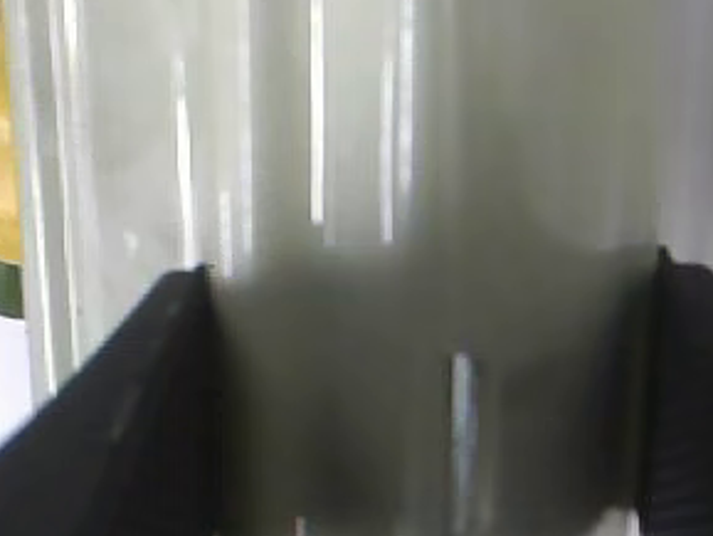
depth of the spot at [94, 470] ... 8.5 cm
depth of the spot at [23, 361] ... 45.3 cm
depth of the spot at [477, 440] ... 10.6 cm
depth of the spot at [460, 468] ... 10.7 cm
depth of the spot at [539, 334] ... 10.3 cm
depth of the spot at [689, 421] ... 9.8 cm
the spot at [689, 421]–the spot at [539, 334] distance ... 1.4 cm
